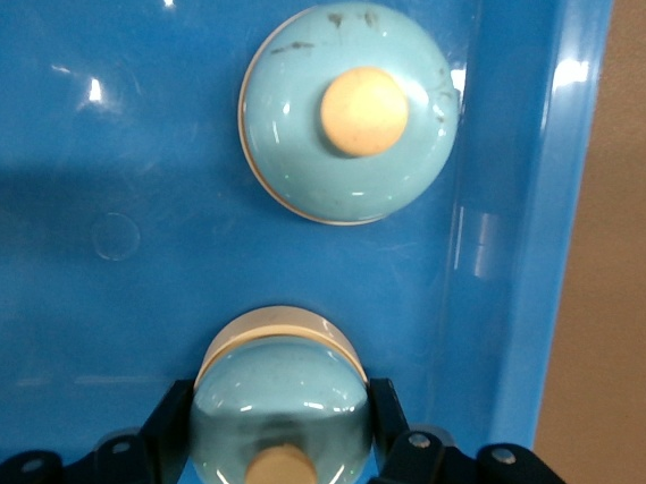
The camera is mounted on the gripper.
point <361, 239> depth: 15.1 cm
the tilted bell at <279, 400> distance from viewpoint: 12.4 cm
3D distance between point <345, 86> and the tilted bell at <279, 400>: 8.6 cm
point <207, 108> range from camera: 13.8 cm
straight-line distance point <66, 305> to point <193, 156>: 6.9 cm
farther object (point <193, 156> | point <433, 66>): point <193, 156>
